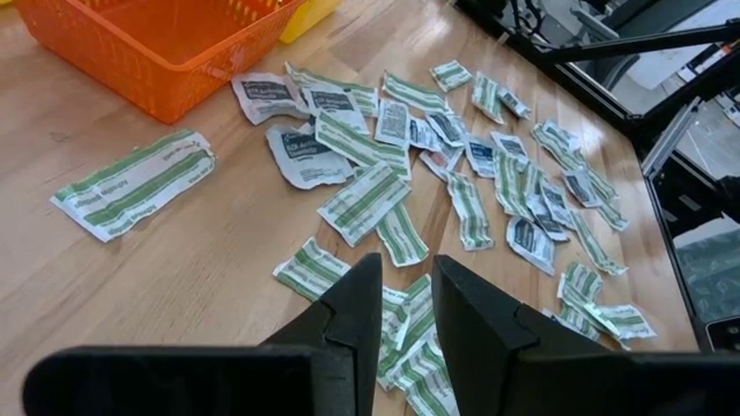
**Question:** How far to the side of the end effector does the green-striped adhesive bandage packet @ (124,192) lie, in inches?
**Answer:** 5.6 in left.

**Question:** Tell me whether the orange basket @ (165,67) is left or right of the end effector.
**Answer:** Left.

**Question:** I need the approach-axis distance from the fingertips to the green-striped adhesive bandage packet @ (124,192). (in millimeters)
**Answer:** 93 mm.

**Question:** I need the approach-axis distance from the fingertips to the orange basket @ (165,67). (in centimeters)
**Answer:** 10.1 cm.

